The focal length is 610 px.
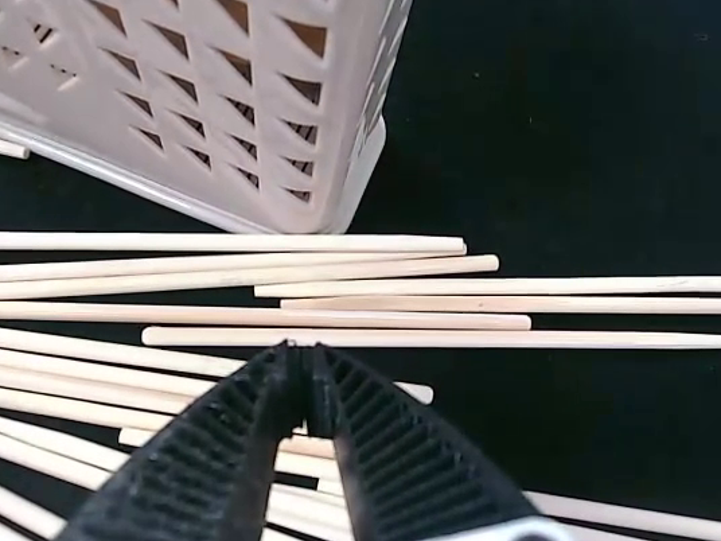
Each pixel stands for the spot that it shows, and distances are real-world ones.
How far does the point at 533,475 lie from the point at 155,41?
6.20 inches

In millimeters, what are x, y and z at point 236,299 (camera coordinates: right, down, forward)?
(-40, 9, 198)

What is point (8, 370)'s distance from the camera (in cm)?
18.1

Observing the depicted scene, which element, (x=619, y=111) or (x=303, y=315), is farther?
(x=619, y=111)

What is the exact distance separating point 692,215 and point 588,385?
0.080 meters

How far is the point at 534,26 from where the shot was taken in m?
0.258

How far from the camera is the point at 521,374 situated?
197 mm

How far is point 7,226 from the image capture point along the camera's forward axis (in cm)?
20.1

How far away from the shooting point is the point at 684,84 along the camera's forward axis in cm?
25.2

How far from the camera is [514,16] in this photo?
0.259 m

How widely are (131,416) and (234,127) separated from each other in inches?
3.55

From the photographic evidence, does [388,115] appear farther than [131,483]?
Yes

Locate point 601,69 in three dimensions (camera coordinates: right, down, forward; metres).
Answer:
(0.098, -0.081, 0.252)

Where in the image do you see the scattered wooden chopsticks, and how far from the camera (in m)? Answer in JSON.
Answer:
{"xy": [330, 315], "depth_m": 0.196}

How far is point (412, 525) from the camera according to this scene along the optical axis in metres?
0.086

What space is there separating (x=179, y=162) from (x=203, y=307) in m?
0.046

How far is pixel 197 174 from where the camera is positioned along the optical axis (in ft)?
0.618

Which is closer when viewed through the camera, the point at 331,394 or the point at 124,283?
the point at 331,394
